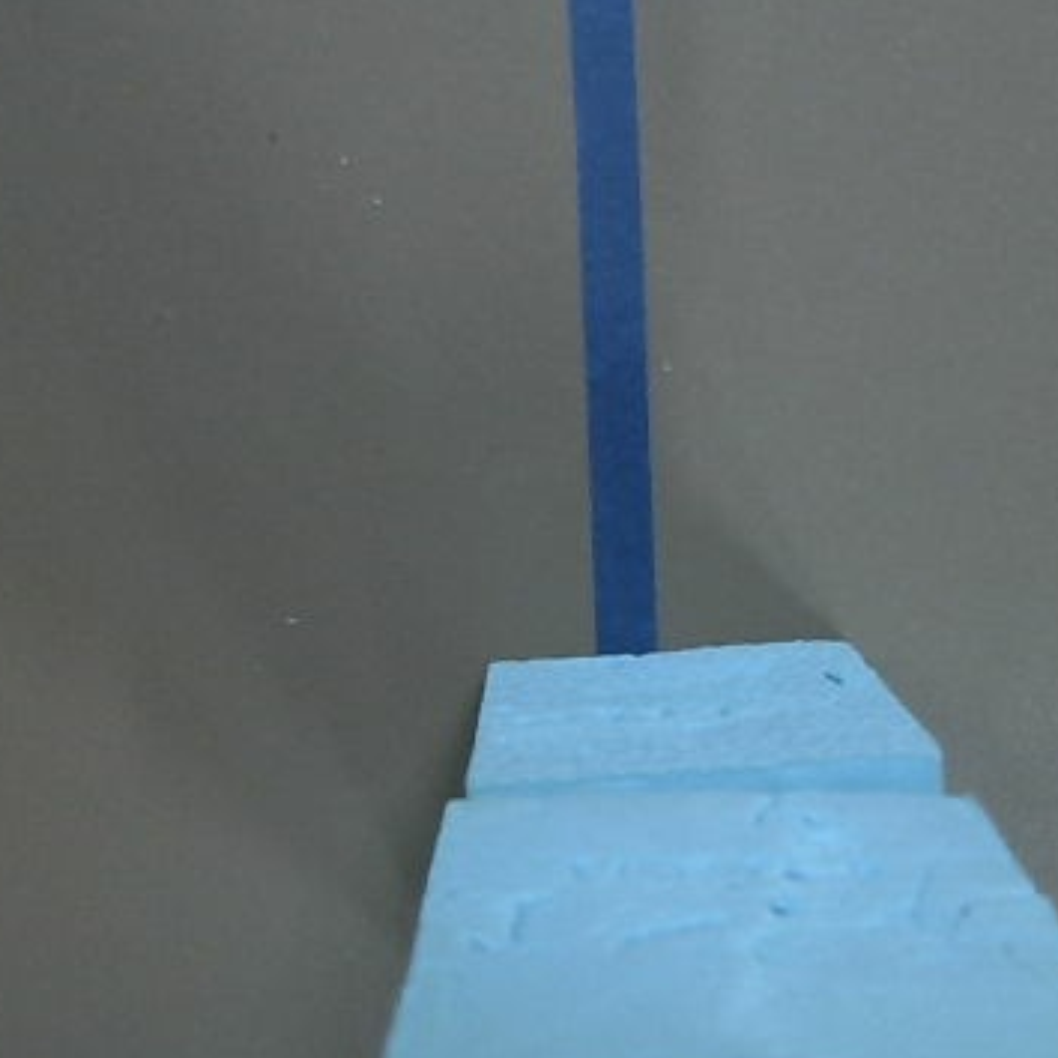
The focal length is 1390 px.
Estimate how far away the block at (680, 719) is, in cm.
18.9
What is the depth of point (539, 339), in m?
0.216
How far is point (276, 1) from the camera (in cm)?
20.9
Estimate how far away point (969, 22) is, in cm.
21.4
